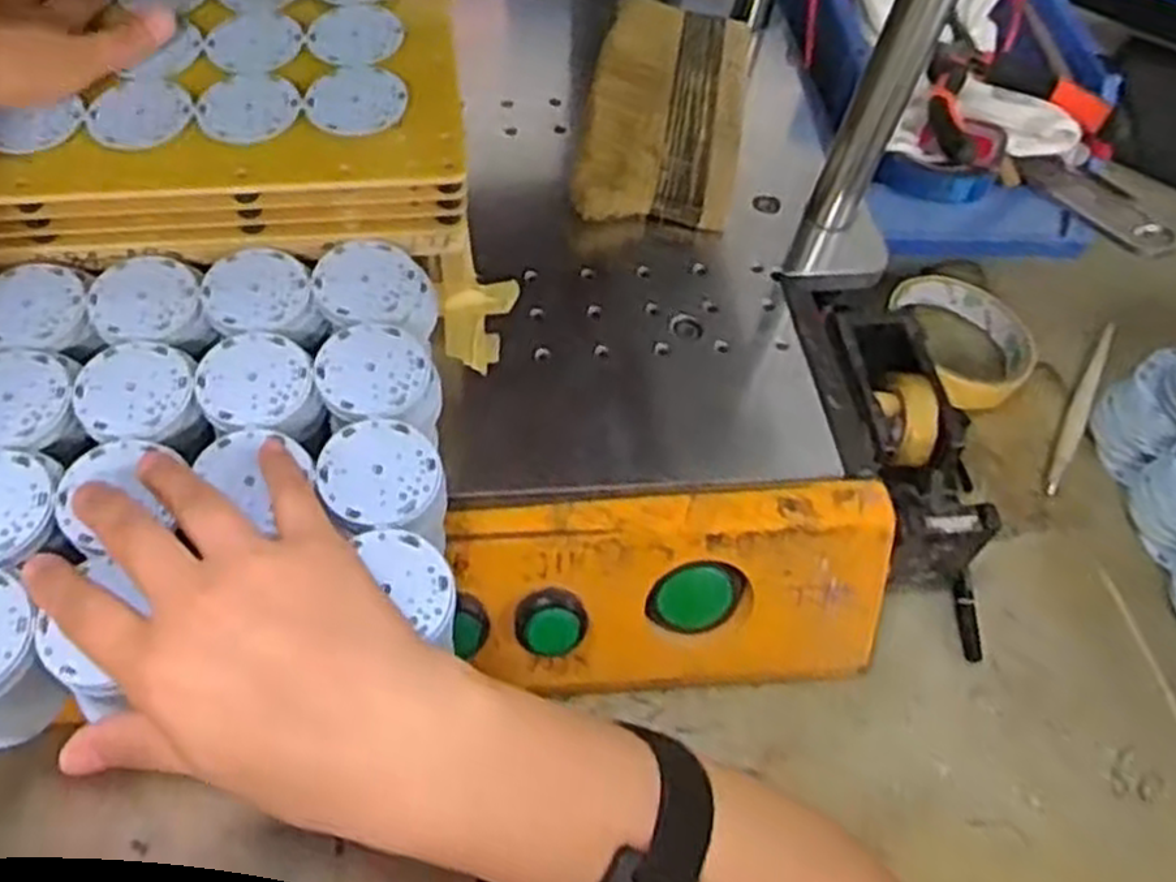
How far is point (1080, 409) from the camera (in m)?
0.552
